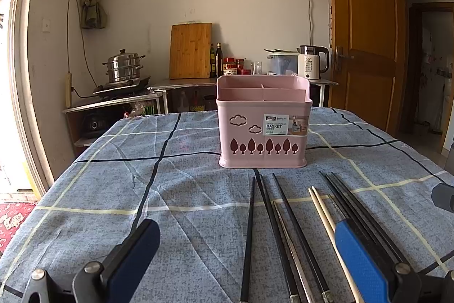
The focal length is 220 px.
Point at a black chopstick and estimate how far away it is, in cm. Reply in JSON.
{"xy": [326, 294], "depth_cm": 15.1}
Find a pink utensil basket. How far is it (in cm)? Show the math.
Position in the image: (264, 112)
Endpoints: (218, 121), (308, 121)
Size in the image = 308 - 218 = 90 px
Actual size ≈ 13.7 cm
Depth = focal length · actual size / size in the image = 220 · 13.7 / 90 = 33.5 cm
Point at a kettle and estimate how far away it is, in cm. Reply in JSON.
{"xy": [308, 63], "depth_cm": 125.1}
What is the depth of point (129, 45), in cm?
139.2
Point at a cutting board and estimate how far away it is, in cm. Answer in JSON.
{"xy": [190, 49], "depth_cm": 145.0}
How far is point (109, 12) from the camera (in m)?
1.221
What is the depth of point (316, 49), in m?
1.218
